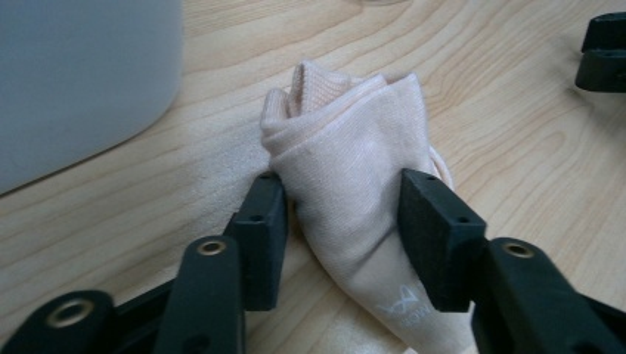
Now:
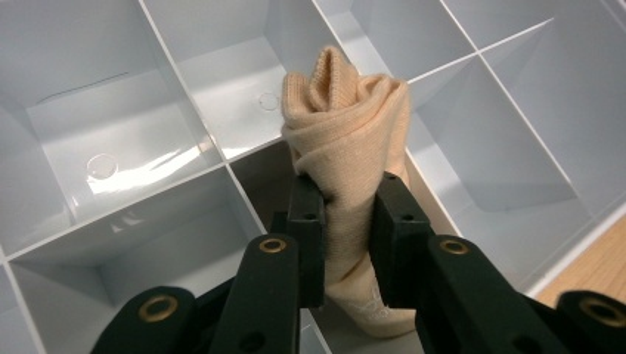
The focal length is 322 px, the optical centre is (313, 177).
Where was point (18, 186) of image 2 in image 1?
out of view
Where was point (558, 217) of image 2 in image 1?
out of view
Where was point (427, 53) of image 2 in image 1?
out of view
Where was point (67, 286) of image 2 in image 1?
out of view
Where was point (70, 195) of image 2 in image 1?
out of view
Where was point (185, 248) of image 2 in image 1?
out of view
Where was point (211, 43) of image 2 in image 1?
out of view
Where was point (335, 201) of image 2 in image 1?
moved
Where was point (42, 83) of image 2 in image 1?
out of view
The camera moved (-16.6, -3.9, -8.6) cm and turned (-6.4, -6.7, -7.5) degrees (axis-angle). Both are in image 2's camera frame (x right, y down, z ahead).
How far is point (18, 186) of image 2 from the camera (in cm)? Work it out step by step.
Same point in image 1: out of view, so can't triangulate
Estimated depth ≈ 10.6 cm
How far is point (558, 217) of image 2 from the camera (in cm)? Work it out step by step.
Same point in image 1: out of view, so can't triangulate
Estimated depth ≈ 12.6 cm
